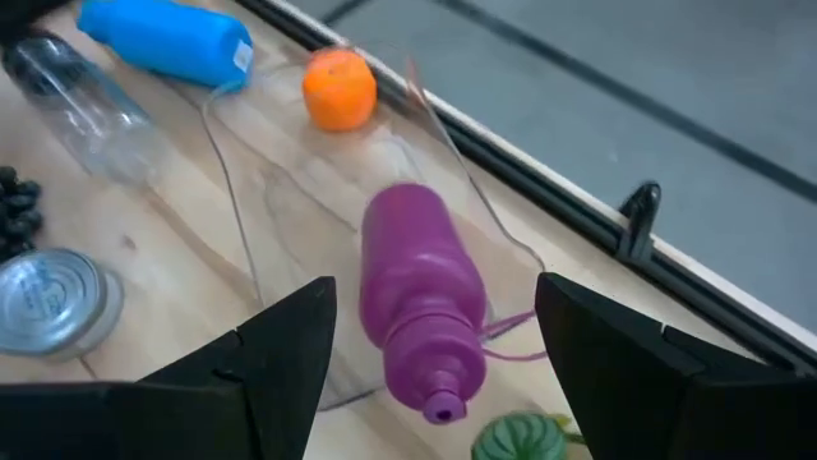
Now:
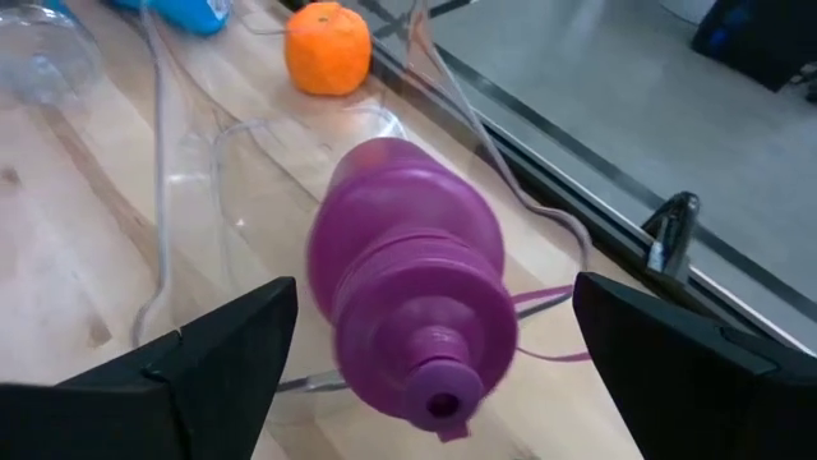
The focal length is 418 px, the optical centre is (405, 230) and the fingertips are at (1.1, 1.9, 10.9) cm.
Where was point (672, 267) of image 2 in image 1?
[638, 249]
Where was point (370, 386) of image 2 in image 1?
[408, 401]
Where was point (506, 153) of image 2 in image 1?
[498, 165]
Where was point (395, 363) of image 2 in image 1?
[420, 389]
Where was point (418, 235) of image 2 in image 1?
[429, 315]
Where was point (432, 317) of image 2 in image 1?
[438, 365]
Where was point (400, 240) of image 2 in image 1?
[419, 320]
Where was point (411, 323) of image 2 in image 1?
[427, 369]
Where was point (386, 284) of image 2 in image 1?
[412, 353]
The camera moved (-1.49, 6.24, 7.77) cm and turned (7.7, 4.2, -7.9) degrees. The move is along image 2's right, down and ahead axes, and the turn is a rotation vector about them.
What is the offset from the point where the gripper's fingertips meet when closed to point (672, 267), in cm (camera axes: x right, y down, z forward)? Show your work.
Match in image 1: (638, 249)
Lens distortion: small
Corrected for the turn = (638, 249) rotated by (-7.7, -4.2, 7.9) degrees = (595, 334)
Shift in x = 595 - 672 = -77 px
Pixels from centre = 595 - 405 = 190 px
Depth = (focal length × move right - pixels from centre × move ahead) / shift = (418 × (-1.49) - 190 × 7.77) / (-77) = (-622.82 - 1476.3) / (-77) = -2099.12 / (-77) = 27.3 cm
Right of the camera ≈ 17.7 cm
Down from the camera ≈ 2.4 cm
From the fingertips = (right, down, depth) - fingertips = (17.7, 2.4, 27.3) - (1.1, 1.9, 10.9) = (16.6, 0.5, 16.4) cm
Would the fingertips close on that exact spot? no
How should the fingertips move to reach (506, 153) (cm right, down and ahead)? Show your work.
Match in image 1: (498, 165)
Lens distortion: small
Corrected for the turn = (498, 165) rotated by (-7.7, -4.2, 7.9) degrees = (470, 233)
Shift in y = 233 - 153 = 80 px
Pixels from centre = 233 - 230 = 3 px
Depth = (focal length × move down - pixels from centre × move ahead) / shift = (418 × 6.24 - 3 × 7.77) / 80 = (2608.32 - 23.31) / 80 = 2585.01 / 80 = 32.3 cm
Right of the camera = (x - centre x) × depth / focal length = (506 - 405) × 32.3 / 418 = 7.8 cm
Down from the camera = (y - centre y) × depth / focal length = (153 - 230) × 32.3 / 418 = -6.0 cm
From the fingertips = (right, down, depth) - fingertips = (7.8, -6.0, 32.3) - (1.1, 1.9, 10.9) = (6.7, -7.9, 21.4) cm
Would the fingertips close on that exact spot? no
